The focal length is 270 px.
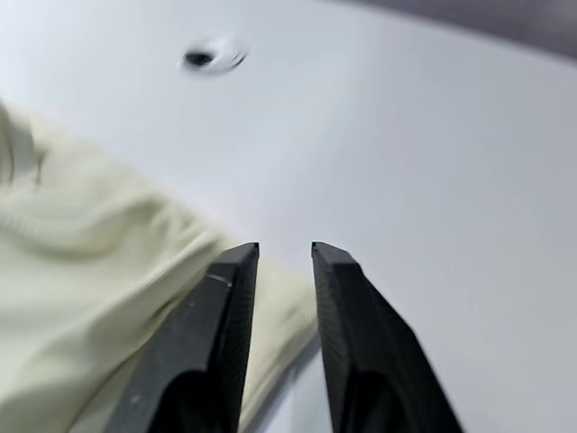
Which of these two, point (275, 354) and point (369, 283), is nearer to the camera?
point (369, 283)

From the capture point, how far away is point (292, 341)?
0.110 meters

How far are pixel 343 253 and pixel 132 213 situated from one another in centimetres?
12.6

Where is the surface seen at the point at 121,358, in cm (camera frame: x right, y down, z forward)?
(-6.9, 5.2, 11.3)

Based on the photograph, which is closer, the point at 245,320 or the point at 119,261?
the point at 245,320

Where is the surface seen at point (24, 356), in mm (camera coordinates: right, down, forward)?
(-113, 53, 115)

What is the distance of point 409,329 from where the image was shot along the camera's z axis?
63mm

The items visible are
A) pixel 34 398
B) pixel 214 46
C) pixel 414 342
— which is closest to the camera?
pixel 414 342

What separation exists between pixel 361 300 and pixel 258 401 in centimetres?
6.6

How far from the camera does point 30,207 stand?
155mm

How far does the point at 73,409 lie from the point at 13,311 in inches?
2.35

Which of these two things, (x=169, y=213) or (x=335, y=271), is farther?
(x=169, y=213)

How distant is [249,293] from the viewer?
79 millimetres

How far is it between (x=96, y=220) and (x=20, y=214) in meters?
0.044

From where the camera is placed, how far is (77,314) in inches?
4.99

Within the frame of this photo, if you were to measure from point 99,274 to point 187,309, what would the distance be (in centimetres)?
10.5

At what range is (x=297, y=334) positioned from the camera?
0.365ft

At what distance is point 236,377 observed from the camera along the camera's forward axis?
66 millimetres

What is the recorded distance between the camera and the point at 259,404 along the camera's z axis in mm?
102

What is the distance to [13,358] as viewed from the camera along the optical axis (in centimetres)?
11.6

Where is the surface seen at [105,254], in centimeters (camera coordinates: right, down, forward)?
(-9.5, 1.2, 14.3)

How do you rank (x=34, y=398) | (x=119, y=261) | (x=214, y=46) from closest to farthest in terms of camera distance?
(x=34, y=398), (x=119, y=261), (x=214, y=46)
